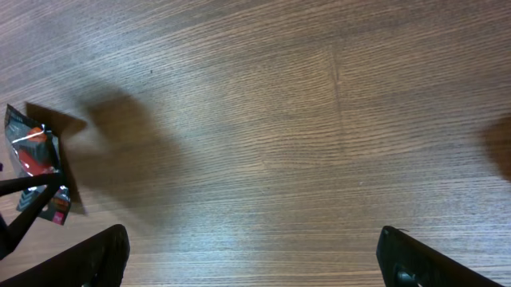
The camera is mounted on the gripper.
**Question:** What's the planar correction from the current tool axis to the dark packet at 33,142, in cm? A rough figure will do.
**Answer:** The alignment correction needed for the dark packet at 33,142 in the gripper frame is 25 cm left and 5 cm down.

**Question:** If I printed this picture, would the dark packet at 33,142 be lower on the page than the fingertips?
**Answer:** No.

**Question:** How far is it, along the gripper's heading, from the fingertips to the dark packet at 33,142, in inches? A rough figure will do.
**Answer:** 8 in or so.

